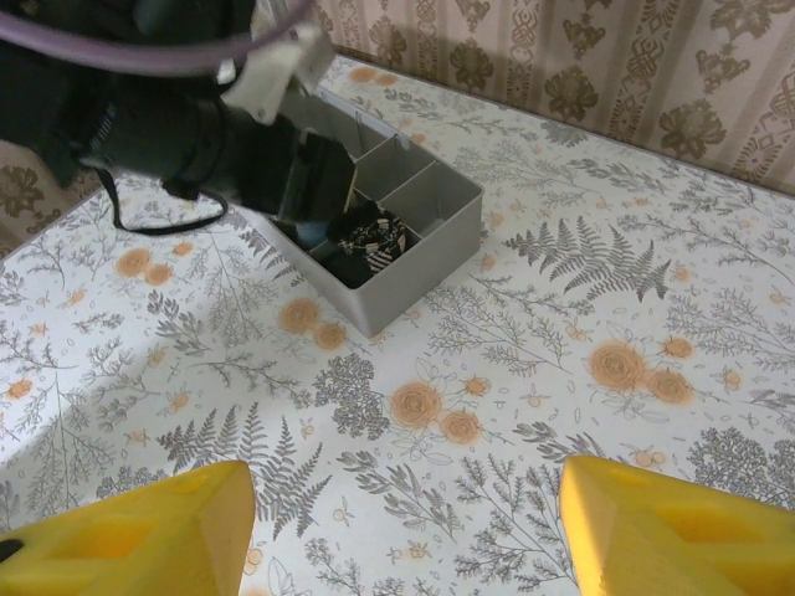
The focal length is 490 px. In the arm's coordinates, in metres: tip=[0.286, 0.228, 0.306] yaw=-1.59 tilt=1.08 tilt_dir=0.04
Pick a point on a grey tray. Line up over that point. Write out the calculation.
Grey tray: at (437, 201)
Spot straight below the gripper: below the picture
Offset right in the picture: about 0.012 m
Offset up in the picture: about 0.339 m
Picture right, in the arm's axes = (cos(yaw), sin(yaw)) = (cos(-1.59), sin(-1.59)) = (-0.019, -1.000)
Picture up, in the arm's axes = (-sin(yaw), cos(yaw)) = (1.000, -0.019)
Move = offset right * picture right + offset up * picture up = 0.012 * (-0.019, -1.000) + 0.339 * (1.000, -0.019) = (0.339, -0.018) m
Goal = tip + move = (0.286, 0.228) + (0.339, -0.018) = (0.625, 0.210) m
Distance to move = sqrt(0.339^2 + (-0.018)^2) = 0.339 m
Already lined up (within 0.02 m)? 0.339 >= 0.02, so no
